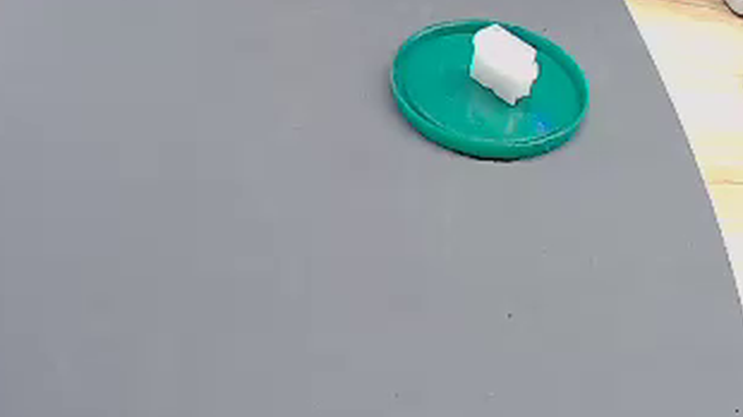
Question: Would shoving the white terminal leftward bring it closer to the middle of the picture?
Answer: Yes.

Question: After exchanging the two side halves of this picture, would the left half contain the white terminal?
Answer: Yes.

